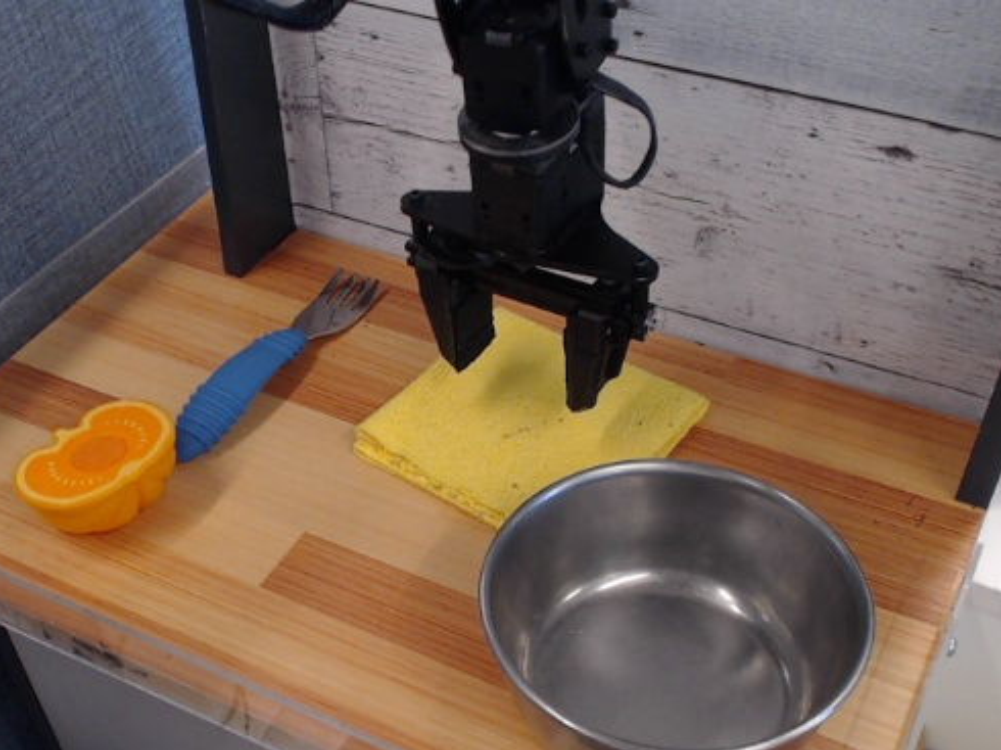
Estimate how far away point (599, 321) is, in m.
0.433
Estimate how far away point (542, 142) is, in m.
0.400
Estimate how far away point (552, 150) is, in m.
0.402
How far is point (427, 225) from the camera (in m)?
0.470
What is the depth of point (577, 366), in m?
0.454
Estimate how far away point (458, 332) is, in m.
0.486
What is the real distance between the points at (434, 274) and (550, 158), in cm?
7.3
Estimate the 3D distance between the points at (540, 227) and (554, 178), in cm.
1.7
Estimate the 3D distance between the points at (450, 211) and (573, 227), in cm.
4.7
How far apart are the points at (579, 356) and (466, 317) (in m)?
0.059
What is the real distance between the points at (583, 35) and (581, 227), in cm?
7.4
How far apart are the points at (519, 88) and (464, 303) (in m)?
0.107
